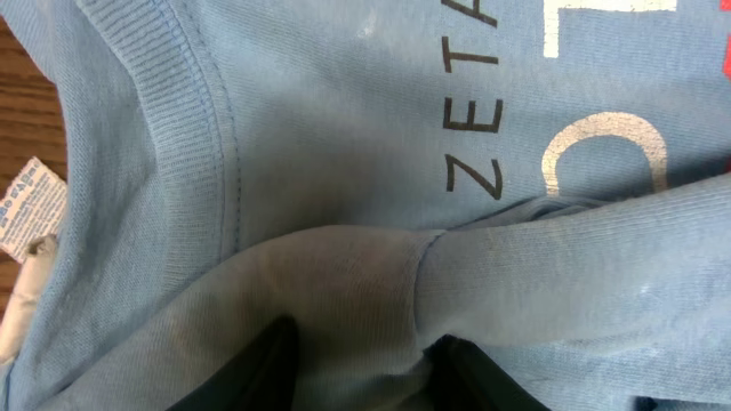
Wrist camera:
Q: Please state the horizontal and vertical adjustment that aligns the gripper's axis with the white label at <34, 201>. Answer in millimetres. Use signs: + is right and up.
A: -92, 28
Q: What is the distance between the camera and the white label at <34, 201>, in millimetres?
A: 103
